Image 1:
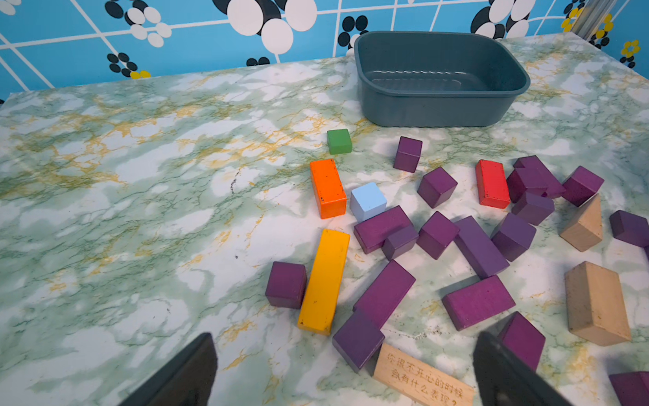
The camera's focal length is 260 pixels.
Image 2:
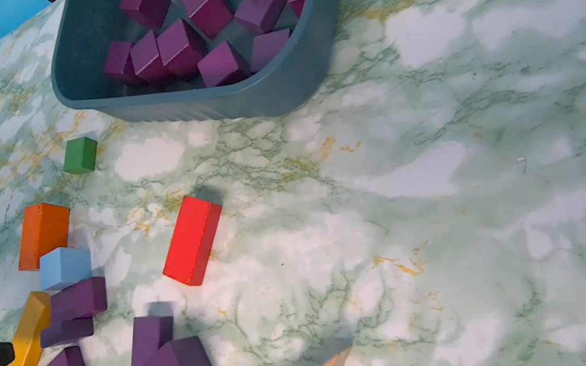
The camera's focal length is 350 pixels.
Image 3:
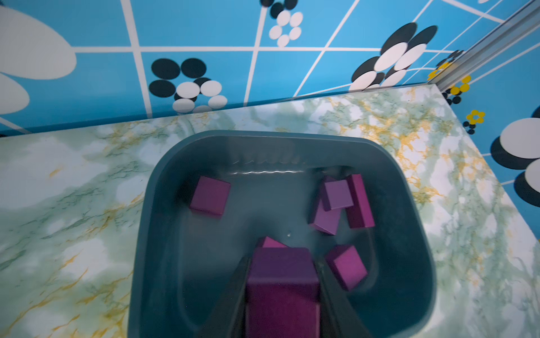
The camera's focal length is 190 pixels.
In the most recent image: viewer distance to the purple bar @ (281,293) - 7 centimetres.
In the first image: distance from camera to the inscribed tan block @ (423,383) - 21 centimetres.
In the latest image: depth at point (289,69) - 26 centimetres.
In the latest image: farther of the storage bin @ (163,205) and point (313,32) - Point (313,32).
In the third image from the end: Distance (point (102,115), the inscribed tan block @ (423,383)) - 51 centimetres.
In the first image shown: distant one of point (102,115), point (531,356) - Point (102,115).
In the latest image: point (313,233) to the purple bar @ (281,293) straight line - 16 centimetres.
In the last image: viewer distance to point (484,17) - 33 centimetres.
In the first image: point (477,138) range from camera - 38 centimetres.
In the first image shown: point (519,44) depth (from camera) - 55 centimetres.
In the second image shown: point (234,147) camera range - 28 centimetres.
